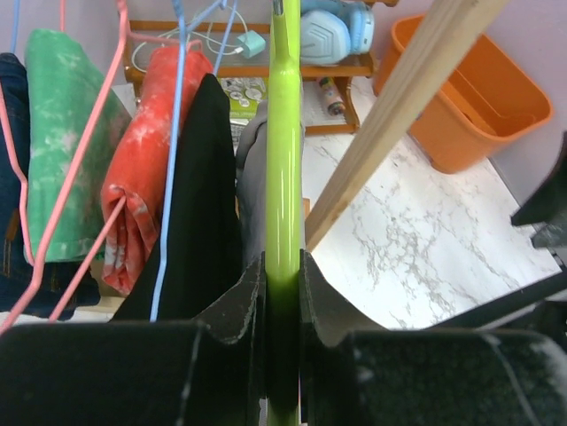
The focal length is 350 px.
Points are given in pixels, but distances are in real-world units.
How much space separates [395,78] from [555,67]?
765mm

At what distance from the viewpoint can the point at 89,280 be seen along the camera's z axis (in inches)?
17.84

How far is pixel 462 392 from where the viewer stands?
30mm

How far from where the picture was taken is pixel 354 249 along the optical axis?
0.712 metres

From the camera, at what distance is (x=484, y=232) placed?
2.619 feet

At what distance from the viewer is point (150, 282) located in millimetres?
262

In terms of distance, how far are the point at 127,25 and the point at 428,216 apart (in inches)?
28.60

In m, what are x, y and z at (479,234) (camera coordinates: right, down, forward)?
(0.440, 0.047, 0.794)

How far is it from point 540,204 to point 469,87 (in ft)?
2.183

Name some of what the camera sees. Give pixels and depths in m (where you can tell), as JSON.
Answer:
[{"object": "black garment", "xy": [195, 204], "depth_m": 0.302}, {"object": "grey trousers", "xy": [252, 177]}]

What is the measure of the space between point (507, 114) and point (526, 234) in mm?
311

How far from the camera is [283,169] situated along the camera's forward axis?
121 millimetres

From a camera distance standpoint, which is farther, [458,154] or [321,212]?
[458,154]

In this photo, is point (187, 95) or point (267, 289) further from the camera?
point (187, 95)

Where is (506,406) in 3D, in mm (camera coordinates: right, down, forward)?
(19, 16, 29)

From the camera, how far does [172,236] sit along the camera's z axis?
0.894 feet

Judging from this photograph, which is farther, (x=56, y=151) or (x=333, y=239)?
(x=333, y=239)

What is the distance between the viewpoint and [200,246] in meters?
0.302
